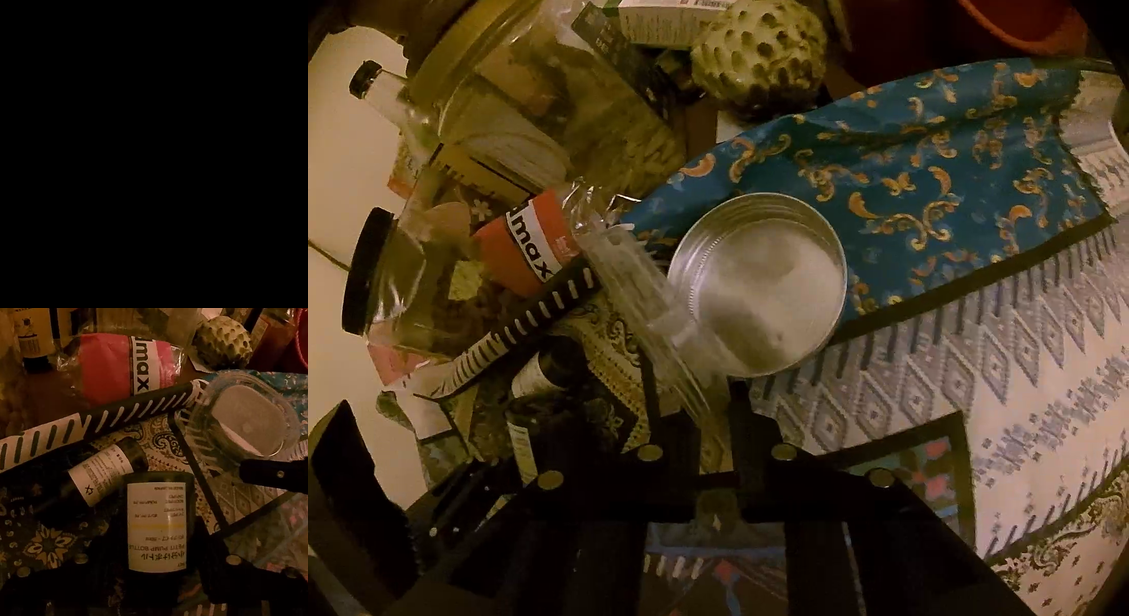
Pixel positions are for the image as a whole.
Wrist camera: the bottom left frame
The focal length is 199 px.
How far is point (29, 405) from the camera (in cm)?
13.5
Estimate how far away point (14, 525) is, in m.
0.11
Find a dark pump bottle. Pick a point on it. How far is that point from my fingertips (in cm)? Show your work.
Where the fingertips would meet: at (157, 523), depth ≈ 13.1 cm
Dark pump bottle: at (159, 519), depth ≈ 8.9 cm
Forward = object depth − fingertip depth = 8.9 − 13.1 = -4.2 cm
Right of the fingertips ≈ 0.1 cm
Down from the fingertips ≈ -1.3 cm
Straight-line distance = √(forward² + right² + down²) = √((-4.2)² + 0.1² + (-1.3)²) = 4.4 cm
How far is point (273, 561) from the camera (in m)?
0.12
